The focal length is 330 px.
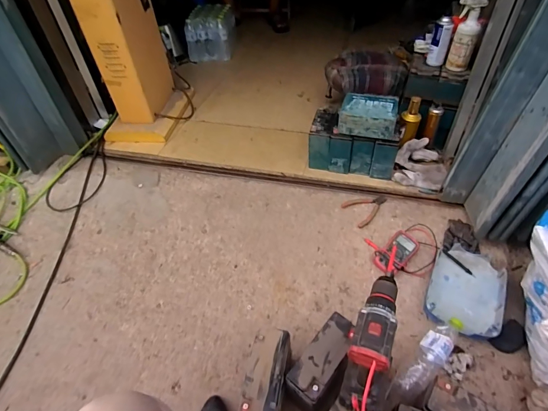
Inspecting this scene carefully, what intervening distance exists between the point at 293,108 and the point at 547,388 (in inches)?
52.95

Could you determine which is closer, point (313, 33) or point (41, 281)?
point (41, 281)

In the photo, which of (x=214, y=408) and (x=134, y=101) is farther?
(x=134, y=101)

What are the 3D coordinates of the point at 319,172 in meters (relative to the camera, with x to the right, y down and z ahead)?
(0.174, -0.123, 1.238)

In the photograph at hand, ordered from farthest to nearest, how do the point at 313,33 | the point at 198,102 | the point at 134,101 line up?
the point at 313,33
the point at 198,102
the point at 134,101

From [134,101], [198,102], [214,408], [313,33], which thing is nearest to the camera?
[214,408]

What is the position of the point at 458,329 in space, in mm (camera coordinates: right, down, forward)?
(459, 307, 803)

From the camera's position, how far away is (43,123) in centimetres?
127.4

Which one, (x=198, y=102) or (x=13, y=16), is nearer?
(x=13, y=16)

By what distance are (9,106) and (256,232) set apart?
3.134 ft

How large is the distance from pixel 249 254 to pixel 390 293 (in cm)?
59.2

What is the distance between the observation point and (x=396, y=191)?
114.6cm

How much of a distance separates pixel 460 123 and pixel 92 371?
1342 millimetres

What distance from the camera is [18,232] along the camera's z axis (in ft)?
3.875

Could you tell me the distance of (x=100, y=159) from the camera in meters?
1.360

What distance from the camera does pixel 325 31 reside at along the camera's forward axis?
225.2 centimetres

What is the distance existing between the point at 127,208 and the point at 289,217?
0.575 m

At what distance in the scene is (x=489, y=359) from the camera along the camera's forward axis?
31.57 inches

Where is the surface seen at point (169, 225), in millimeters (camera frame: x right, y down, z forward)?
(-350, 67, 1134)

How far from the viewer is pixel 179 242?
1097 mm

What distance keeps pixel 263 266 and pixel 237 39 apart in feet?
6.158

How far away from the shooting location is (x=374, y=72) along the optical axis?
128.3cm

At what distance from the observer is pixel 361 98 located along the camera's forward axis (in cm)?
111.3
